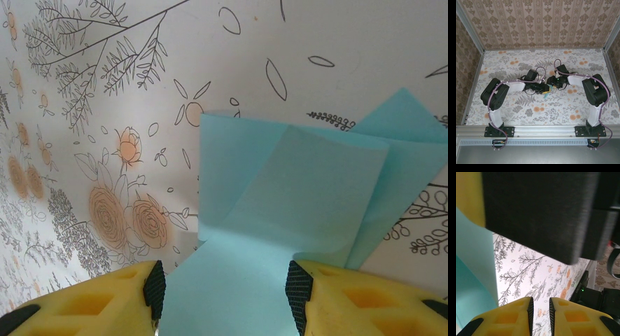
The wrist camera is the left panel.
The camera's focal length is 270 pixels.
Input: Compute the distance from the fingertips to the turquoise paper at x=279, y=196.
Output: 31 mm
